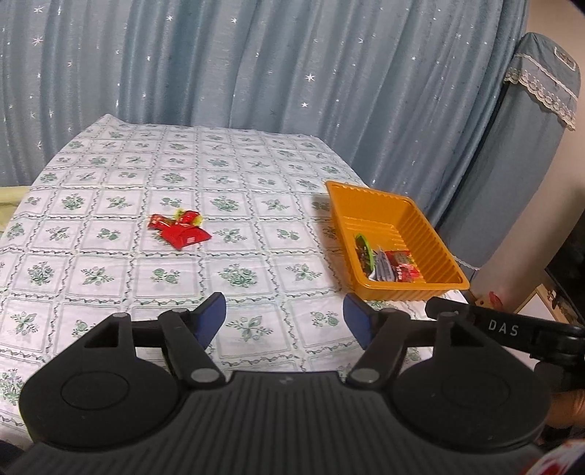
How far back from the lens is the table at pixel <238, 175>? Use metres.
0.593 m
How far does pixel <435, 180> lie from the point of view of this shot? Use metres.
1.301 m
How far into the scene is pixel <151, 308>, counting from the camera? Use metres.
0.298 m
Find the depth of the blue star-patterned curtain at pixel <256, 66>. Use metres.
0.764 m
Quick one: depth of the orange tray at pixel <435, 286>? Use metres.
0.356 m
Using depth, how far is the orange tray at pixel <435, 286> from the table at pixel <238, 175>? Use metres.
0.453 m
